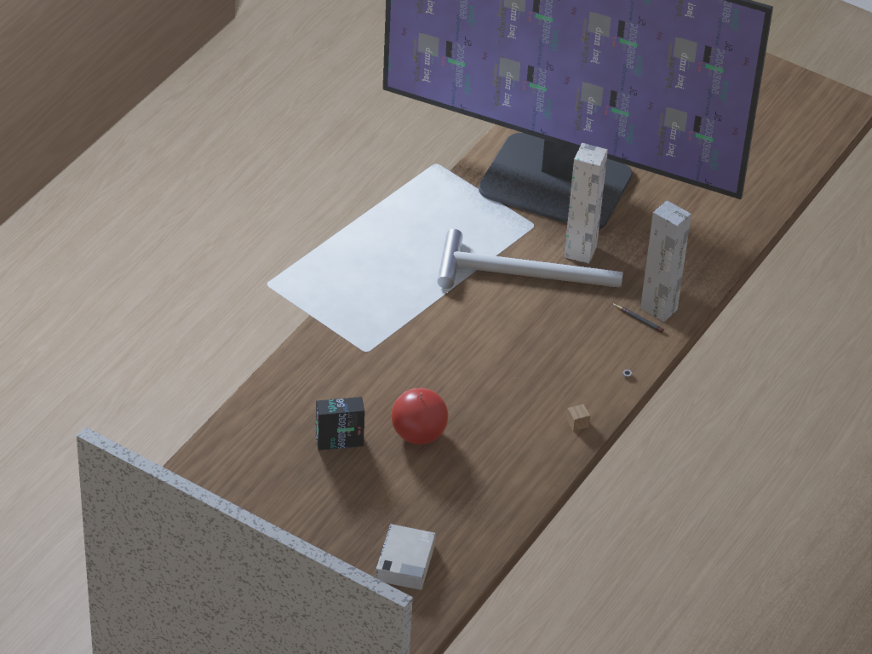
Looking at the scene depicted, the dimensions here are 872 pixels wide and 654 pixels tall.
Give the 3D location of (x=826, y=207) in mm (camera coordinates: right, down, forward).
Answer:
(795, -244, 5613)

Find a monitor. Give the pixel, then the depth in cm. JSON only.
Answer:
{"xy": [589, 87], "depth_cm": 432.7}

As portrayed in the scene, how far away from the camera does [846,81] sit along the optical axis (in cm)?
590.0

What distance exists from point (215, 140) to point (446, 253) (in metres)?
1.450

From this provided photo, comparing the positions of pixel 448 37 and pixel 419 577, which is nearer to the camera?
pixel 419 577

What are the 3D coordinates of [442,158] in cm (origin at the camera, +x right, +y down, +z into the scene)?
(1.3, -34.6, 566.9)

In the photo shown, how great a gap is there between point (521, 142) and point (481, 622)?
2.833 feet

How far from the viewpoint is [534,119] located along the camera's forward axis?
4419 millimetres

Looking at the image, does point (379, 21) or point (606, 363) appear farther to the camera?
point (379, 21)

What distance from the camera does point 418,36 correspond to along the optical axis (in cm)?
440.0

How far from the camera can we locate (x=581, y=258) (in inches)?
171.79

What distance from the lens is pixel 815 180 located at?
14.864 ft

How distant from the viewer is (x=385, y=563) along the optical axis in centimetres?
387.8

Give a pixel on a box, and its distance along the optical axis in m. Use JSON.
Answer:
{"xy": [405, 557], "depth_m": 3.887}

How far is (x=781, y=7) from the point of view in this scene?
607.1cm

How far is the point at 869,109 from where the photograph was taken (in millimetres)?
4664

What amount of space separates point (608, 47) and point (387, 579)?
3.067 ft

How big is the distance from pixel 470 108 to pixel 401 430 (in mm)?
664

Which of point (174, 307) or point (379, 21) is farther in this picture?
point (379, 21)
